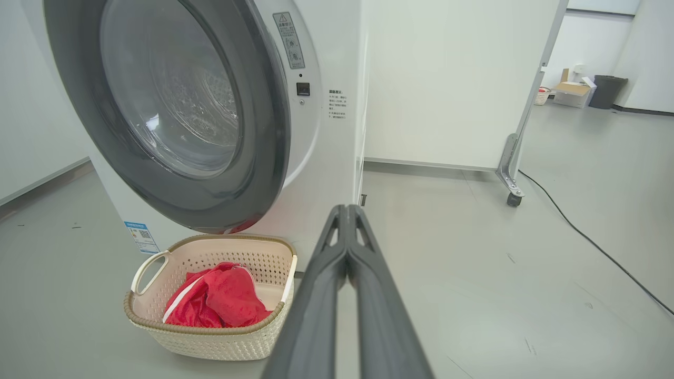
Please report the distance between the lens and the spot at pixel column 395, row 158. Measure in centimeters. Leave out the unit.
108.5
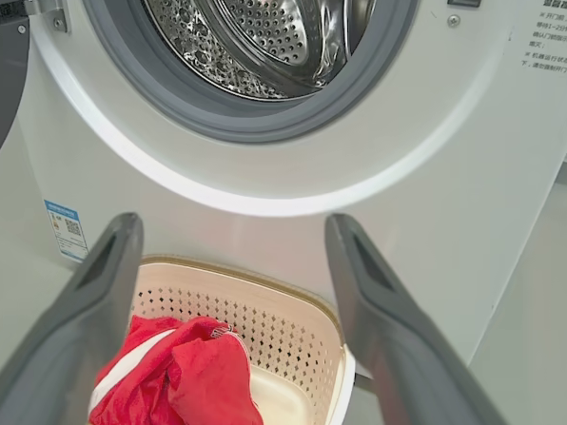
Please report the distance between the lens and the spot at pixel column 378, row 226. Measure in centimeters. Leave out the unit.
43.3
